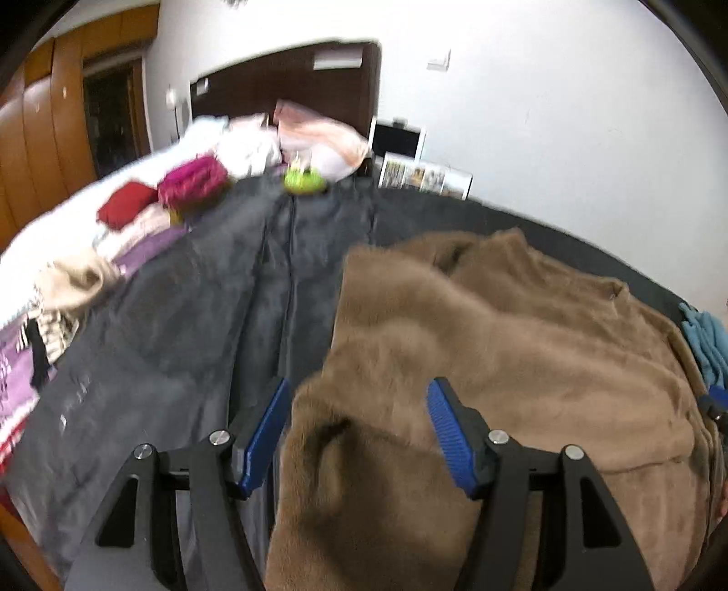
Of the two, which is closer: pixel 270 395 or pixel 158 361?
pixel 270 395

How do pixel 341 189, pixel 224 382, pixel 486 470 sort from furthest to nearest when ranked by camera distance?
pixel 341 189 → pixel 224 382 → pixel 486 470

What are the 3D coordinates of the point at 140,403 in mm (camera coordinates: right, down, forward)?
(-168, 71, 159)

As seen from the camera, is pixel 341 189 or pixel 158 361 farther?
pixel 341 189

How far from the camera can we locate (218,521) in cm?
4.2

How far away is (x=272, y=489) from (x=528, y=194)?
108.0 centimetres

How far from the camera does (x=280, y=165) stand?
1.12 metres

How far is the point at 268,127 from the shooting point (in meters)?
1.19

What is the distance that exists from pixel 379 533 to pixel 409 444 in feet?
0.18

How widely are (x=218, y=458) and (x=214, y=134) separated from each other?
4.997ft

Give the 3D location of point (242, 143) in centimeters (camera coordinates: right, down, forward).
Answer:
(-53.0, -76.6, 103.9)

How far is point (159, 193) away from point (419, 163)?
88.4cm

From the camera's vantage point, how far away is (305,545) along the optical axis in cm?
10.2

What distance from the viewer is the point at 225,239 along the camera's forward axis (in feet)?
1.04

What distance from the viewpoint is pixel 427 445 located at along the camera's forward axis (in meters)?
0.14

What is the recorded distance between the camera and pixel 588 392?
151mm

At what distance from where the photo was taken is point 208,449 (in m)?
0.07
